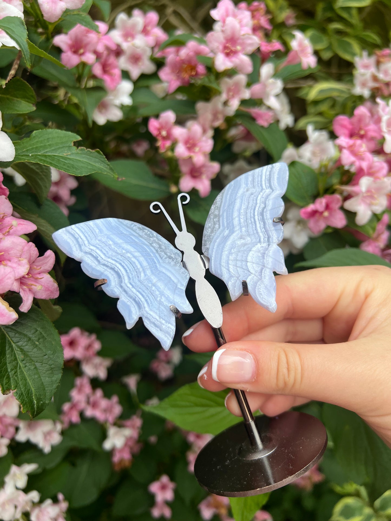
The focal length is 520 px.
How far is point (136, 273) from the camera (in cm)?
17.1
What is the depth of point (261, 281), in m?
0.174
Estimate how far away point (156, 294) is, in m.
0.171
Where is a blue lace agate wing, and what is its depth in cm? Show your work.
Position in the image: (248, 234)
Endpoints: (234, 299), (254, 170)
Apparent size = sqrt((254 - 234)**2 + (299 - 170)**2) = 131 px
Physical size ~ 4.6 cm
Depth = focal length * physical size / apparent size = 520 * 4.6 / 131 = 18.3 cm
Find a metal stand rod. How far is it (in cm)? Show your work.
Position in the image: (242, 401)
Endpoints: (216, 328), (259, 449)
Apparent size = sqrt((259 - 216)**2 + (449 - 328)**2) = 128 px
Physical size ~ 4.9 cm
Depth = focal length * physical size / apparent size = 520 * 4.9 / 128 = 19.9 cm
